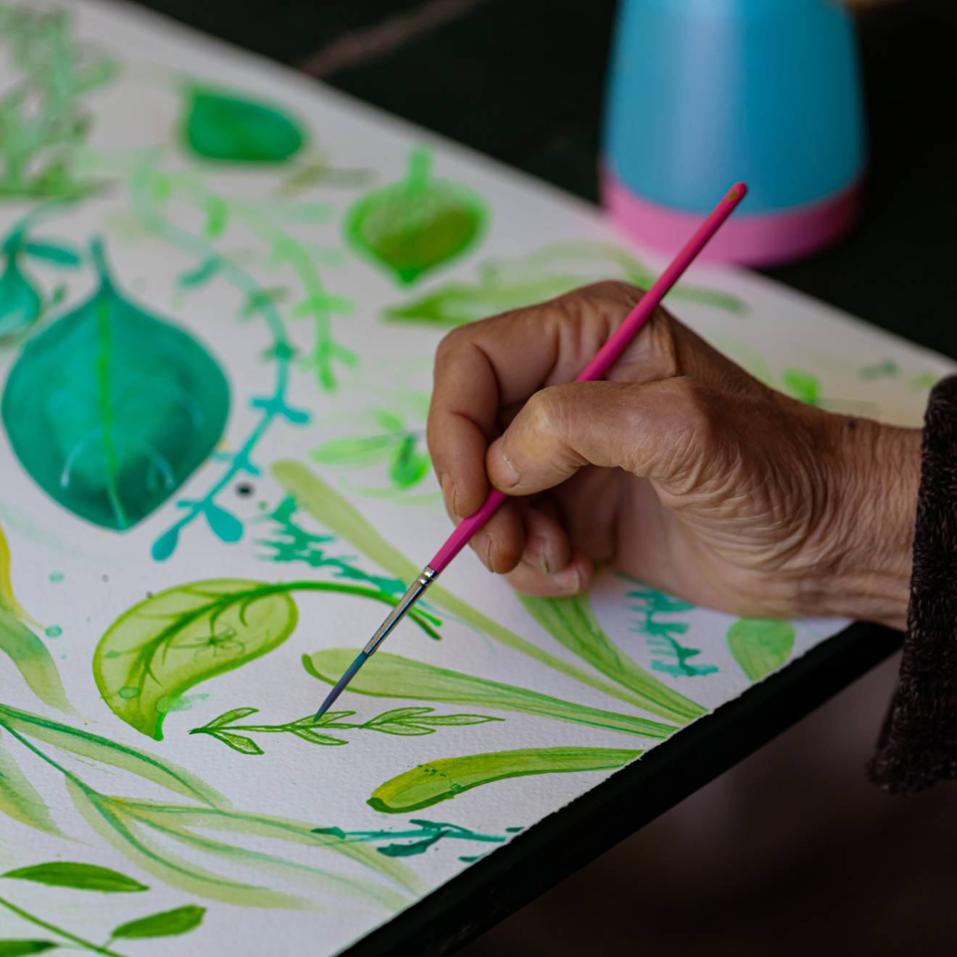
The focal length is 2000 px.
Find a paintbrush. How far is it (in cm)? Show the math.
Pixel: (586, 374)
Opposite edges: (315, 718), (744, 187)
Apparent span = √((744 − 315)² + (718 − 187)²) = 683 px
Physical span ≈ 16.5 cm
Distance = focal length × physical span ÷ apparent span = 2000 × 16.5 ÷ 683 = 48.3 cm
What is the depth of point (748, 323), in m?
0.584
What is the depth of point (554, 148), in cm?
67.1
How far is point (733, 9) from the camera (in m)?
0.570
